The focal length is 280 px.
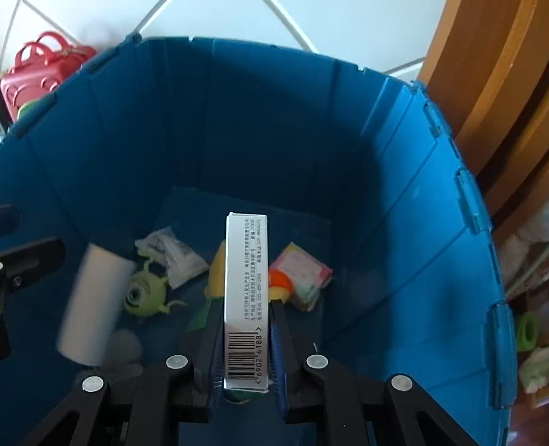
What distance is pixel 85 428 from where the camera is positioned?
39mm

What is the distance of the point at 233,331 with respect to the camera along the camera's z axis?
0.334ft

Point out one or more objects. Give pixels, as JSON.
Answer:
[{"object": "upright white box", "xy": [246, 289]}]

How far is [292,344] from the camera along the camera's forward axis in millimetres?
86

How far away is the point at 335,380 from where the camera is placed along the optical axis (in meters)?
0.067

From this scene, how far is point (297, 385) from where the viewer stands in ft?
0.226

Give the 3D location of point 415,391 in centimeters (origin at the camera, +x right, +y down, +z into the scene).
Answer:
(4.0, 4.6, 5.9)

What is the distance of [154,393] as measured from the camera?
56 millimetres

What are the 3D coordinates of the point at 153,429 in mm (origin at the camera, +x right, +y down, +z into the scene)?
(-26, 46, 45)

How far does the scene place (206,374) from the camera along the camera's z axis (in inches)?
2.72

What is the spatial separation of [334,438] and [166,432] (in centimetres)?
3.8

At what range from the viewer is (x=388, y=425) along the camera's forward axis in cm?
5.5

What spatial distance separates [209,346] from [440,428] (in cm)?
7.4

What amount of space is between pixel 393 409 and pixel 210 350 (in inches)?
2.27

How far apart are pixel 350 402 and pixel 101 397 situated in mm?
65
